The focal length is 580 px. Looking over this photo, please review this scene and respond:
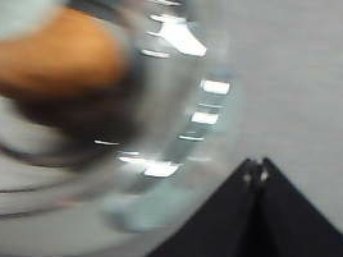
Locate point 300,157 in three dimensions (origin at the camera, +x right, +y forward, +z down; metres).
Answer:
(0.103, 0.462, 0.024)

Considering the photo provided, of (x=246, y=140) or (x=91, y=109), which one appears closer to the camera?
(x=91, y=109)

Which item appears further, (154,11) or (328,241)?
(154,11)

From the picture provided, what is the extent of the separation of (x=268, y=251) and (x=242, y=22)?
1.358 ft

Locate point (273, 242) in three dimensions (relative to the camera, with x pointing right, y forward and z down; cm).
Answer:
(1.7, 9.8, 1.9)

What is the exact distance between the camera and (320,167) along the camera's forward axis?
0.458 meters

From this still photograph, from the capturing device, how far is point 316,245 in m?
0.091

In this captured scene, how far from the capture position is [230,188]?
4.52 inches

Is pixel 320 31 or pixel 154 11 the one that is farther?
pixel 320 31

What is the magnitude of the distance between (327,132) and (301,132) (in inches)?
0.83

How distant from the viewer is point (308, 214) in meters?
0.102

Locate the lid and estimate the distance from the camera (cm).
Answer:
(31, 27), 32.1 cm

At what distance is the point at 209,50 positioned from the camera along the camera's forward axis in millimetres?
343

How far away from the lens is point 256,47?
49.4 cm

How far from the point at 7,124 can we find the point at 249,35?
0.211m

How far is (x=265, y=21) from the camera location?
501 mm

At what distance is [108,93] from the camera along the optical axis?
40.2cm

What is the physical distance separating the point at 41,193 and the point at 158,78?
0.344ft
